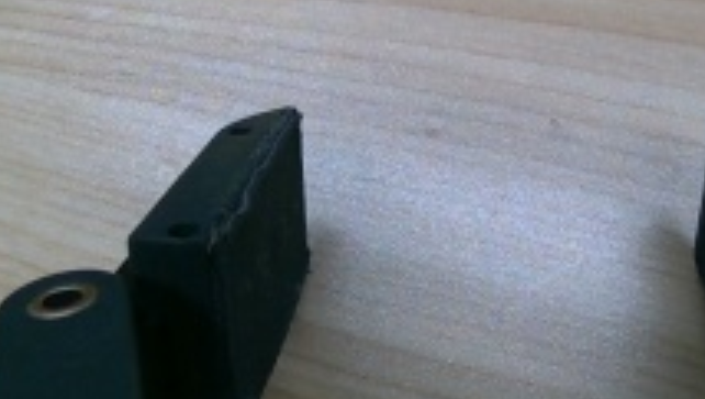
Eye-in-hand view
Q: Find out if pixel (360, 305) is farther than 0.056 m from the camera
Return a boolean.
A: True
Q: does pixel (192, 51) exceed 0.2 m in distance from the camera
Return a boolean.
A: False
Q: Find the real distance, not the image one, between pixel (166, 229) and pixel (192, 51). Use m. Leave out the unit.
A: 0.065
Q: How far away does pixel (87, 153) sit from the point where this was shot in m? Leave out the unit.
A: 0.120
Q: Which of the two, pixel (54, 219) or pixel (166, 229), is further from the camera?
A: pixel (54, 219)
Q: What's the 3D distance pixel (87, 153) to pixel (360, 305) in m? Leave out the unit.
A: 0.051
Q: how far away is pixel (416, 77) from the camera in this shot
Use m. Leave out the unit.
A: 0.120
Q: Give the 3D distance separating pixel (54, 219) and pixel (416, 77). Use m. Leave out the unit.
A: 0.061
